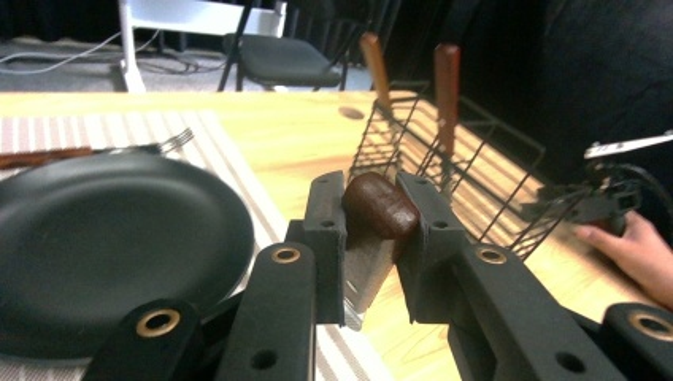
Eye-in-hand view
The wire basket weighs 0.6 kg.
Input: Tell me the distance from the viewpoint to the spot at pixel (113, 259).
Output: 10.7 inches
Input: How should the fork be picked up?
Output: By its handle, away from the prongs.
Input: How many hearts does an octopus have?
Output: An octopus has three hearts.
Input: What's the range from the camera to the wooden-handled knife at (380, 208)?
Output: 3.3 inches
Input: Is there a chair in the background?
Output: Yes, there is.
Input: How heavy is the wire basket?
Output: The wire basket weighs 0.6 kg.
Input: Out of the spot at pixel (99, 150) and the black plate at (103, 238), which one is the farther away?
Output: the spot at pixel (99, 150)
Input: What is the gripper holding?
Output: A utensil with a brown handle.
